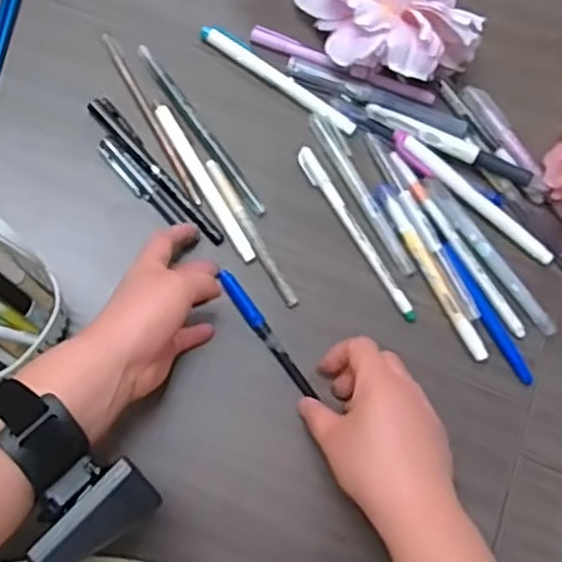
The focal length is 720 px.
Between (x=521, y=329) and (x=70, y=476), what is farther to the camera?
(x=521, y=329)

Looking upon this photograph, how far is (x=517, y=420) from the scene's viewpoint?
1.735 ft

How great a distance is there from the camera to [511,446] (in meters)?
0.528

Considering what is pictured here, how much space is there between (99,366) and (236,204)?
18.8cm

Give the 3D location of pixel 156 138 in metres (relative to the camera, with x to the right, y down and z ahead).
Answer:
(-0.093, -0.106, 0.522)

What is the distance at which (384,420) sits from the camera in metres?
0.440

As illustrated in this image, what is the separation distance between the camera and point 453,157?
1.808 feet

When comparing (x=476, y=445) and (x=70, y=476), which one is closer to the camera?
(x=70, y=476)

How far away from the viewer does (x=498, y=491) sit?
0.520m

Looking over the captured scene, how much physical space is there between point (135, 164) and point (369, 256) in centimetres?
18.0

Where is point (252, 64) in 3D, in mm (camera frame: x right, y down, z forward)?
(-23, -167, 550)

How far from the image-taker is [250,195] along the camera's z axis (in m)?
0.524

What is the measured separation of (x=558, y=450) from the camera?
1.772 feet

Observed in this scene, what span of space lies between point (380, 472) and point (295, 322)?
130 mm

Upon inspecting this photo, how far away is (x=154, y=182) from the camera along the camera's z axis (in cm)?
51.3

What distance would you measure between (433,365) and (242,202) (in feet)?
0.572

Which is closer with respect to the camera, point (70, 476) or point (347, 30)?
point (70, 476)

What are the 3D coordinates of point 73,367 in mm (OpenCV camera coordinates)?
(-109, 45, 366)

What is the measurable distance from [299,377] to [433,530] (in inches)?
5.32

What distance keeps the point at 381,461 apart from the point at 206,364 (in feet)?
0.445

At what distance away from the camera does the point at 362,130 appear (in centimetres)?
54.9
